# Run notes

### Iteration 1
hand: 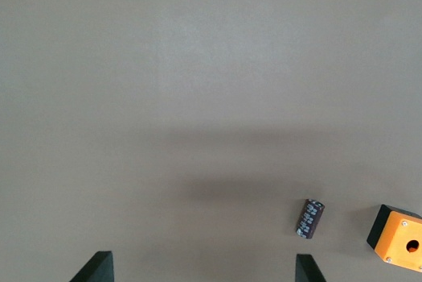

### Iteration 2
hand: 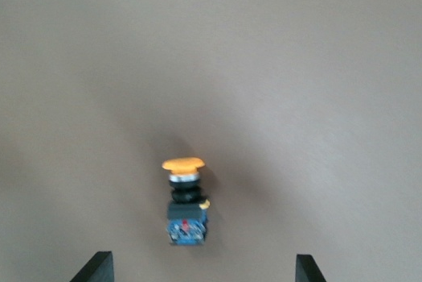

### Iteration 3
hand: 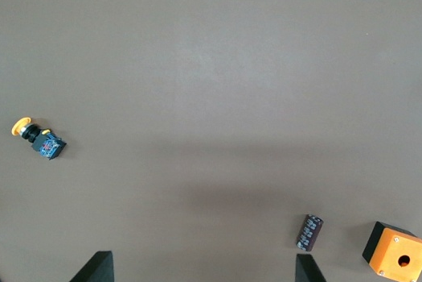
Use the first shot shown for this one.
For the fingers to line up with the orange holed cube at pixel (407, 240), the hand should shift 29.6 centimetres right.
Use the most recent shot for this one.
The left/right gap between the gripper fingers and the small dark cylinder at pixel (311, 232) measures 16.4 centimetres right.
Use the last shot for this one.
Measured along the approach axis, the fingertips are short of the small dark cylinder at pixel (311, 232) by 37.9 centimetres.
